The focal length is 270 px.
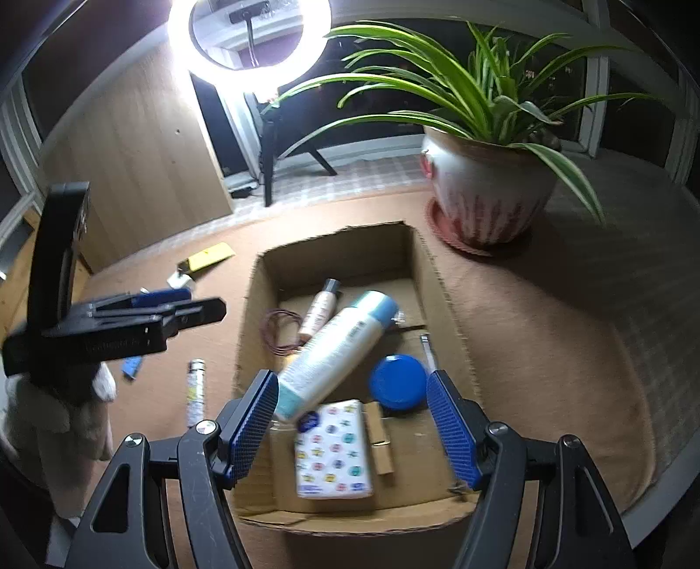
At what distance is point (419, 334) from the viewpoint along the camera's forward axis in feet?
0.84

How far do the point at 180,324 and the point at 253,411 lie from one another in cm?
10.2

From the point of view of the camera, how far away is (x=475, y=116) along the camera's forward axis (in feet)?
0.63

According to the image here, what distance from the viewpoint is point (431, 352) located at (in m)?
0.24

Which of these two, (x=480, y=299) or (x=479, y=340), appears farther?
(x=480, y=299)

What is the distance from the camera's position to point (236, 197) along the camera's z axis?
0.52 meters

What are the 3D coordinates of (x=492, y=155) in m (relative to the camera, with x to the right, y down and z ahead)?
(0.124, -0.131, 0.188)

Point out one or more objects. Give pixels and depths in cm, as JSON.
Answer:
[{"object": "open cardboard box", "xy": [433, 280], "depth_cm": 22.8}, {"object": "small pink bottle", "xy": [320, 310], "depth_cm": 26.8}, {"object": "potted plant", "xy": [486, 192], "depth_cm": 21.8}, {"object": "patterned tissue pack", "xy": [335, 451], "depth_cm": 17.6}, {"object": "blue cap", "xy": [378, 308], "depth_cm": 24.2}, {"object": "blue round lid", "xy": [398, 381], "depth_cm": 21.6}]

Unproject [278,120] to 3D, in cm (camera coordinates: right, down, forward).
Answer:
(-12.7, -32.3, 38.3)

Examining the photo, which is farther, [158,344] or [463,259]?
[463,259]

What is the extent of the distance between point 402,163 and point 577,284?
389mm

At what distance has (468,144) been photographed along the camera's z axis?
0.634 ft

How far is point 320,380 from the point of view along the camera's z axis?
0.663 feet

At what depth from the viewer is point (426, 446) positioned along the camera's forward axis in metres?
0.19

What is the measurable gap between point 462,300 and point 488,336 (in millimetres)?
50

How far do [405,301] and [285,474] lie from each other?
0.675 ft

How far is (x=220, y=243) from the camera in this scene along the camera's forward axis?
16.70 inches
